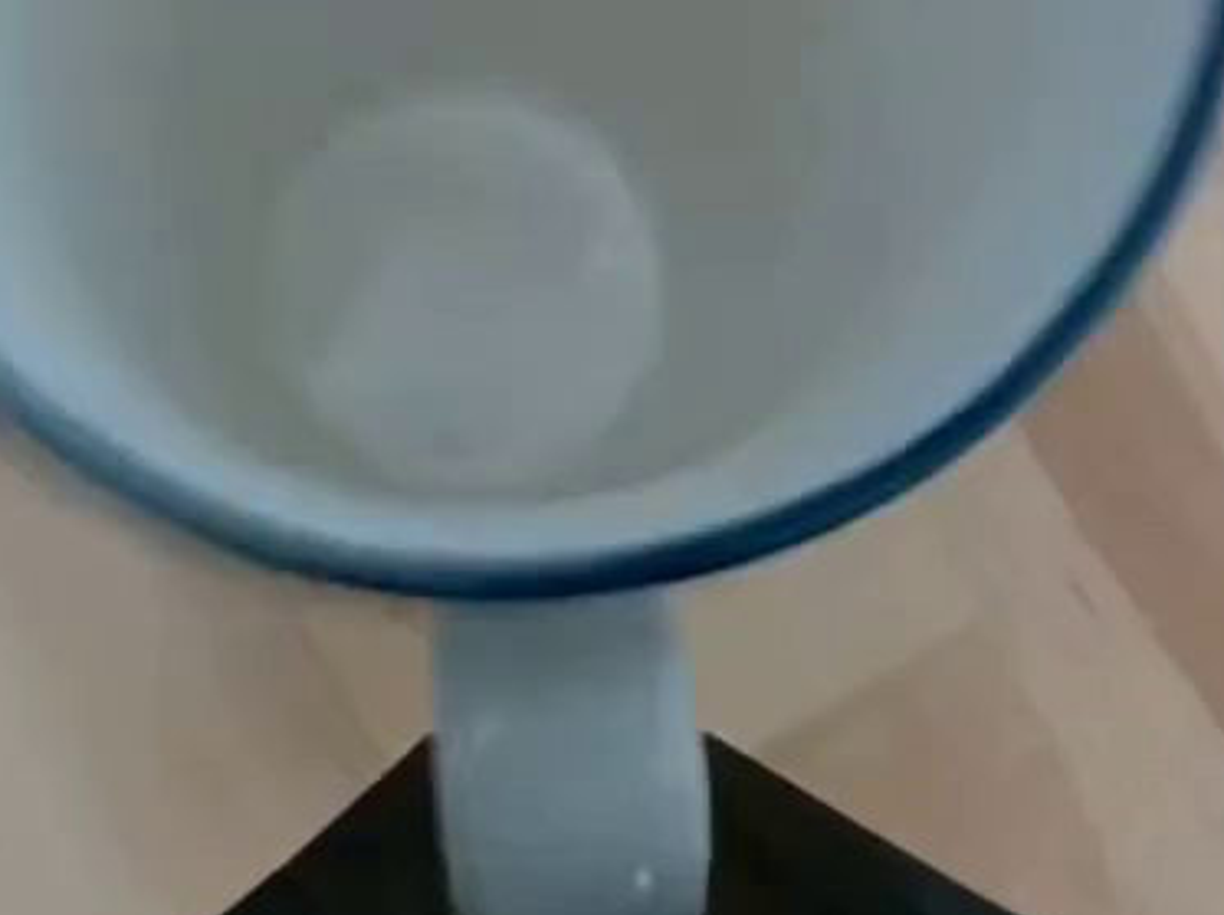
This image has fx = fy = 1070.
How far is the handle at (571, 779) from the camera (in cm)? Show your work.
Physical size ≈ 2.2 cm
Opposite edges: (439, 789), (704, 770)
Apparent size = √((704 − 439)² + (789 − 770)²) = 266 px
Distance from the camera = focal length × physical size ÷ apparent size = 1070 × 2.2 ÷ 266 = 8.8 cm
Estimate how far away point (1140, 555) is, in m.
0.168
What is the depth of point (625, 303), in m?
0.159
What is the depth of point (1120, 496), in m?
0.168
